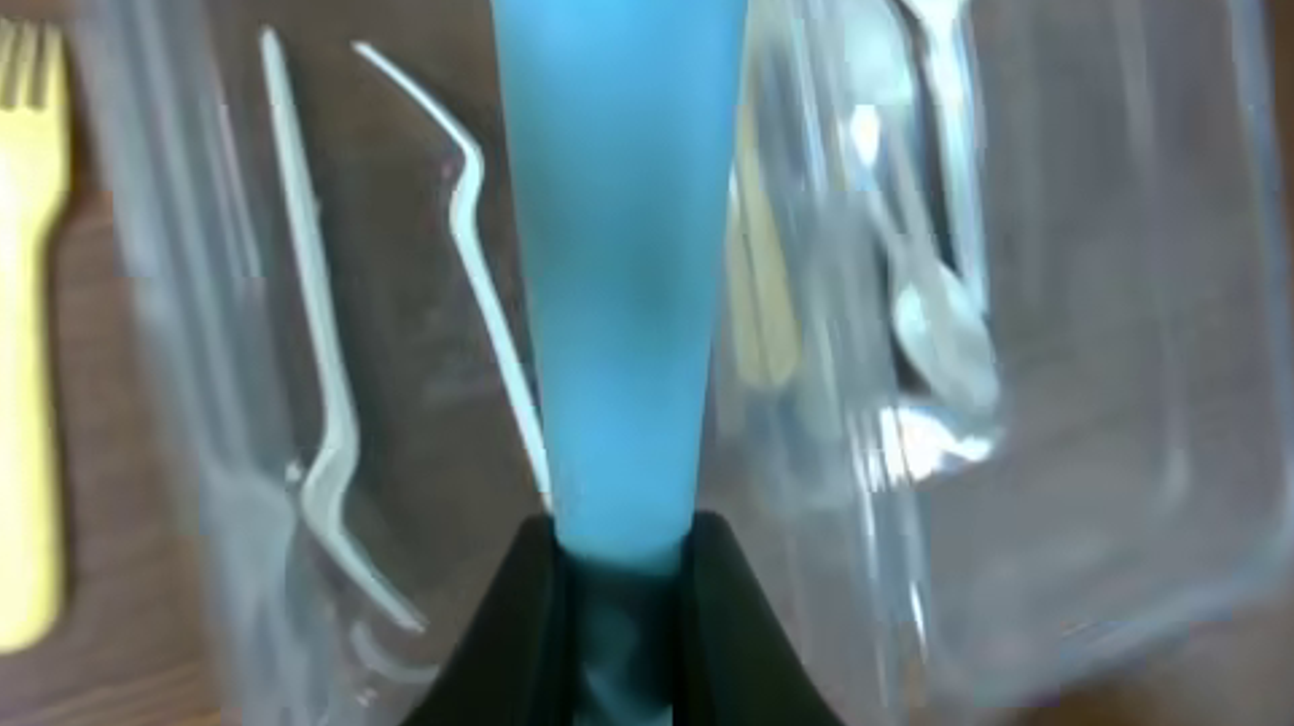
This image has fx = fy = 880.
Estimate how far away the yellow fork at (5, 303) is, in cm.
22.9
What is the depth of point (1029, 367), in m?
0.338
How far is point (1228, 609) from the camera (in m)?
0.372
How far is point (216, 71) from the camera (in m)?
0.245
